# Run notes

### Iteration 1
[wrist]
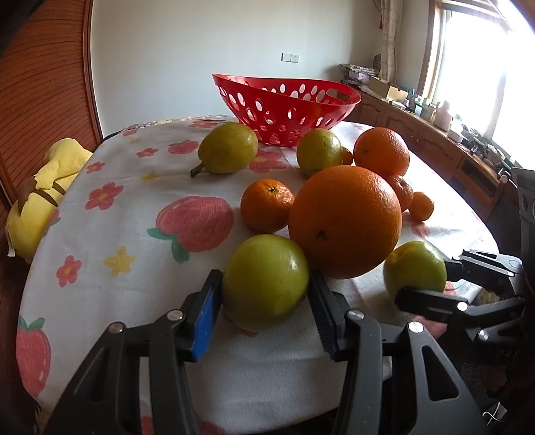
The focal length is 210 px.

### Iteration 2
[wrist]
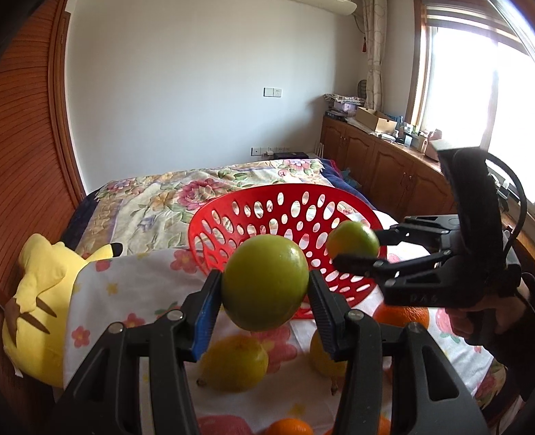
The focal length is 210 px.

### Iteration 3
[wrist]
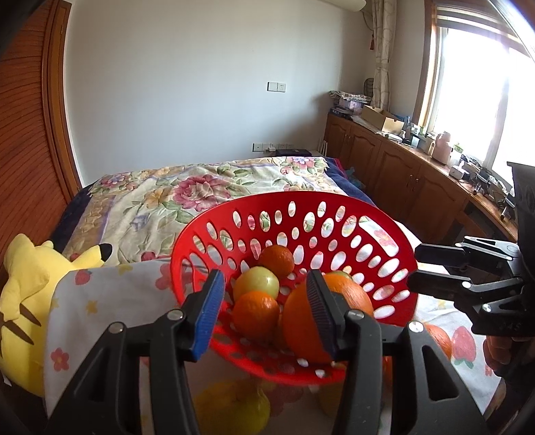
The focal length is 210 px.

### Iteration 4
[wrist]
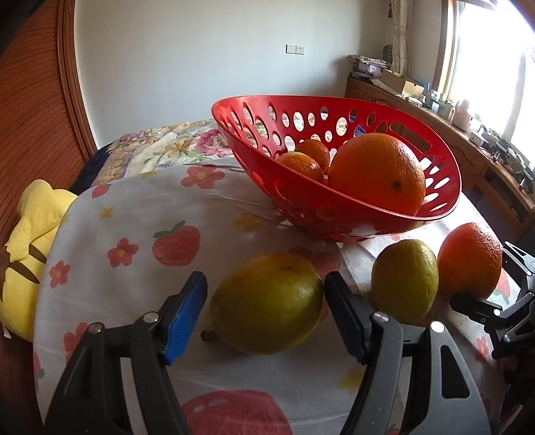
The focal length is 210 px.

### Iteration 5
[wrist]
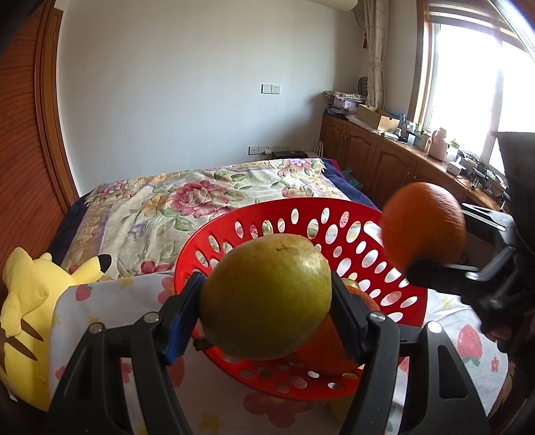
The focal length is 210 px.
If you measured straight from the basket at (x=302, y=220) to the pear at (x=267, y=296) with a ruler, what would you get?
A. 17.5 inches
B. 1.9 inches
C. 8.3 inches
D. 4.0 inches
C
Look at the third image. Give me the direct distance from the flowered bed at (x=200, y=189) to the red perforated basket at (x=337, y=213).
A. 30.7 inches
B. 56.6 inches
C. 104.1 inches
A
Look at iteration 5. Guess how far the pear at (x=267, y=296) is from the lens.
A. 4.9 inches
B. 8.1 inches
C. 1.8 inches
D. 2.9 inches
D
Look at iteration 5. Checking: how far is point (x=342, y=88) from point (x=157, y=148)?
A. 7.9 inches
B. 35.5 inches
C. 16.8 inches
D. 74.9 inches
D
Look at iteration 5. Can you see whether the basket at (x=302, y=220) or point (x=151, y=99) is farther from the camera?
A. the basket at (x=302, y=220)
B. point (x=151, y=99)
B
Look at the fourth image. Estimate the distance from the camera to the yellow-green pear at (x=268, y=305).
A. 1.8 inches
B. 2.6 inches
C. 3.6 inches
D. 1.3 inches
C
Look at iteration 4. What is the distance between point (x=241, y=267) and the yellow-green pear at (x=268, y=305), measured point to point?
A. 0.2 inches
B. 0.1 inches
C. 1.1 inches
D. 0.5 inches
C
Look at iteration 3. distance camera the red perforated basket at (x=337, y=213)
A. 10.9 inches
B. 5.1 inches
A
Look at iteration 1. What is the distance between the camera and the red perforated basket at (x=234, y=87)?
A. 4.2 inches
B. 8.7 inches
B
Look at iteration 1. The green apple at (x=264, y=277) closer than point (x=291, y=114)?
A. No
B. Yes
B
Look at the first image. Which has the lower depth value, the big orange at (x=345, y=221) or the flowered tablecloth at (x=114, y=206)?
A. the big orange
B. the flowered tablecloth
A
